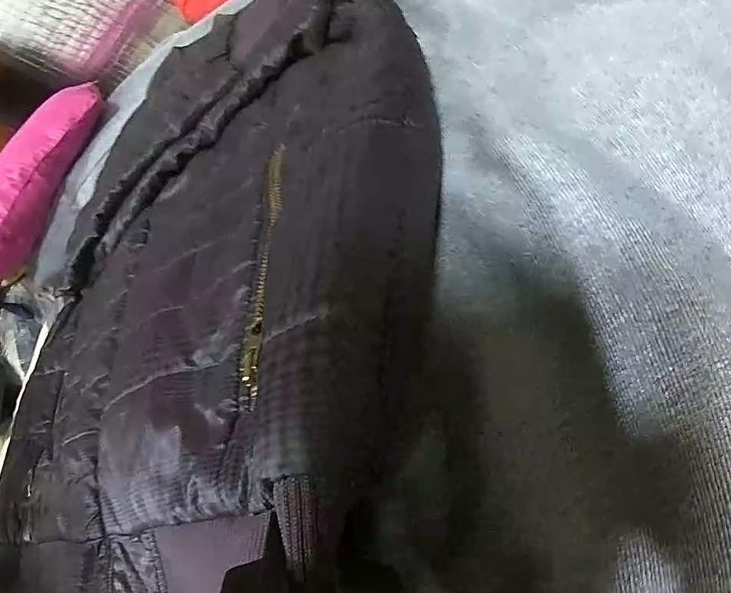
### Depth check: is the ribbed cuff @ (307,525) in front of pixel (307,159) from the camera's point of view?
Yes.

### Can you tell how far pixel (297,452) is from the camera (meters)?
0.105 m.

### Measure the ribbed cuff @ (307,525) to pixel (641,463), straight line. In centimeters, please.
8.2 cm.

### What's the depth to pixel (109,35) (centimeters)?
87.6 cm.

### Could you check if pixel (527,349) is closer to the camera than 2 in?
No.

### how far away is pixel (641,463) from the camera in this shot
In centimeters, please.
9.7 cm.

